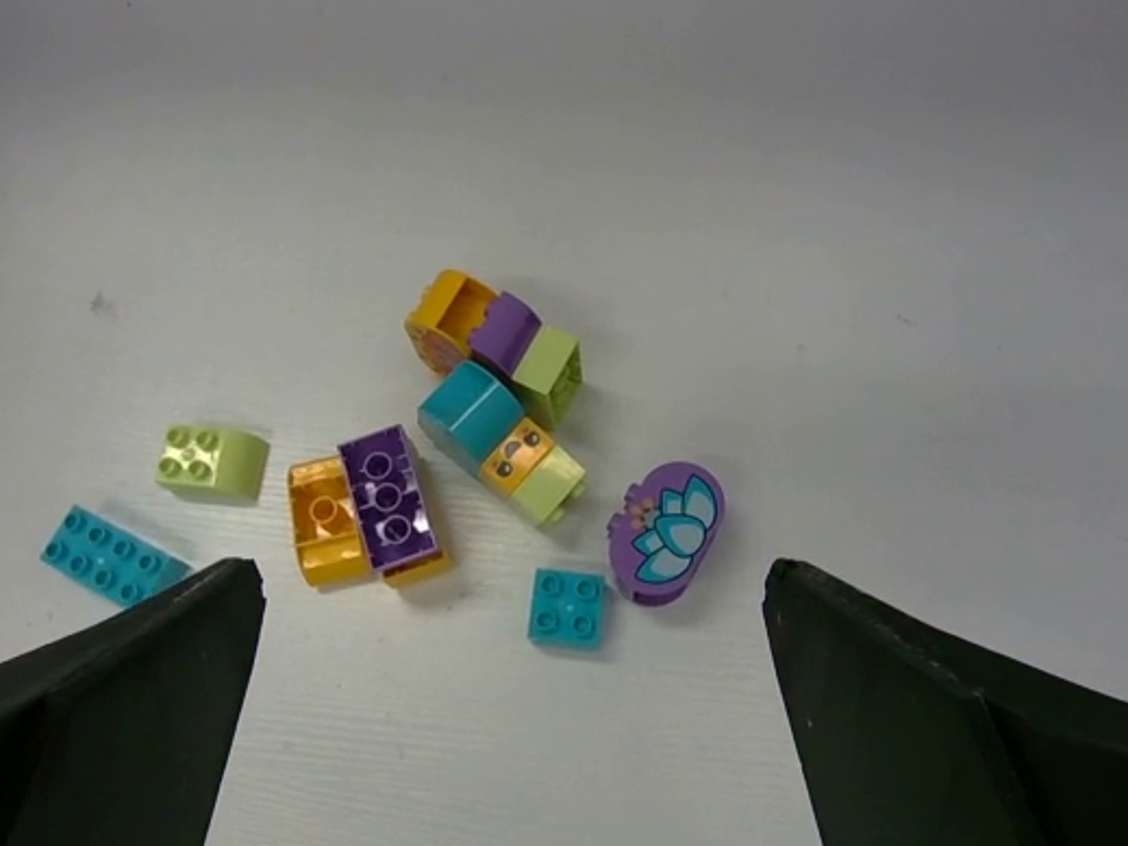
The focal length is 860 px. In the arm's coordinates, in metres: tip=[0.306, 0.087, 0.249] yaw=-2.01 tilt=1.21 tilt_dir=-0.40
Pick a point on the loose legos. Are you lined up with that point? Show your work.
Loose legos: pixel (390, 509)
Spot straight below the gripper: (578, 696)
Gap right in the picture ≈ -0.080 m
Gap up in the picture ≈ 0.078 m
Picture right, in the arm's axes = (cos(yaw), sin(yaw)) = (cos(-2.01), sin(-2.01)) = (-0.425, -0.905)
Picture up, in the arm's axes = (-sin(yaw), cos(yaw)) = (0.905, -0.425)
Move = gap right × picture right + gap up × picture up = -0.080 × (-0.425, -0.905) + 0.078 × (0.905, -0.425) = (0.105, 0.039) m
New position = tip + move = (0.306, 0.087) + (0.105, 0.039) = (0.411, 0.126) m
Distance to move = √(0.105² + 0.039²) = 0.112 m
Lined up (within 0.02 m)? 0.112 ≥ 0.02, so no
